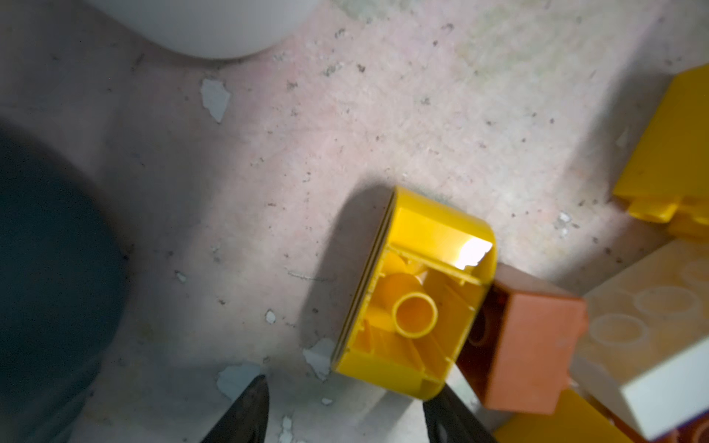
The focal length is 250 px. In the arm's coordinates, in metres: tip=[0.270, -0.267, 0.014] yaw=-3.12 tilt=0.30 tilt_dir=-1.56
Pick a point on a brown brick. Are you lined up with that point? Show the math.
Brown brick: pixel (529, 337)
Spot straight below the gripper: (343, 373)
Gap right in the image ~ 0.049 m
Gap up in the image ~ 0.032 m
Image right, in the arm's axes = (cos(yaw), sin(yaw)) = (cos(-3.12), sin(-3.12)) = (-1.000, -0.022)
Image up, in the arm's axes = (-sin(yaw), cos(yaw)) = (0.022, -1.000)
Move = gap right * image right + gap up * image up = 0.049 * (-1.000, -0.022) + 0.032 * (0.022, -1.000) = (-0.048, -0.033) m
Goal = tip + move = (0.270, -0.267) + (-0.048, -0.033) = (0.222, -0.300) m
Length of the move = sqrt((-0.048)**2 + (-0.033)**2) = 0.058 m
Lined up (within 0.02 m)? 0.058 >= 0.02, so no
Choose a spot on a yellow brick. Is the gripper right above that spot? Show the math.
Yellow brick: pixel (414, 299)
Spot straight below the gripper: (343, 373)
Gap right in the image ~ 0.022 m
Gap up in the image ~ 0.037 m
Image right, in the arm's axes = (cos(yaw), sin(yaw)) = (cos(-3.12), sin(-3.12)) = (-1.000, -0.022)
Image up, in the arm's axes = (-sin(yaw), cos(yaw)) = (0.022, -1.000)
Move = gap right * image right + gap up * image up = 0.022 * (-1.000, -0.022) + 0.037 * (0.022, -1.000) = (-0.021, -0.037) m
Goal = tip + move = (0.270, -0.267) + (-0.021, -0.037) = (0.249, -0.304) m
Length of the move = sqrt((-0.021)**2 + (-0.037)**2) = 0.043 m
Lined up (within 0.02 m)? 0.043 >= 0.02, so no
